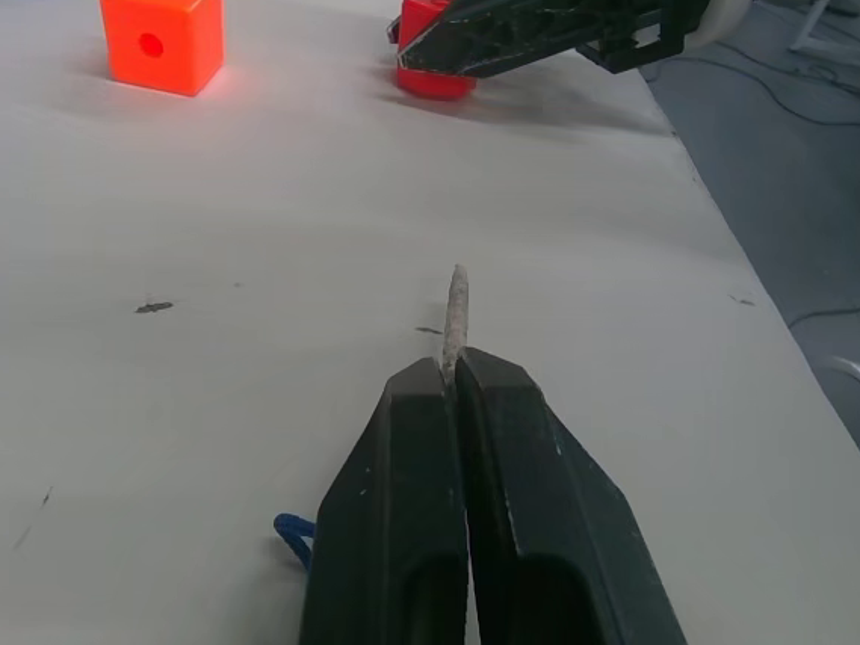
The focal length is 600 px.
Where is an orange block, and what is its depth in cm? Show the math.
Location: (162, 9)
Edges: (105, 28), (222, 28)
Span in the image = 222 - 105 = 117 px
Real span ≈ 3.7 cm
Distance = focal length * real span / span in the image = 600 * 3.7 / 117 = 19.0 cm
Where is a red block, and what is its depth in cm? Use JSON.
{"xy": [420, 9], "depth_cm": 20.4}
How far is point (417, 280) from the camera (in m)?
0.152
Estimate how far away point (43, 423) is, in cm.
10.9
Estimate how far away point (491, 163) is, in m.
0.199
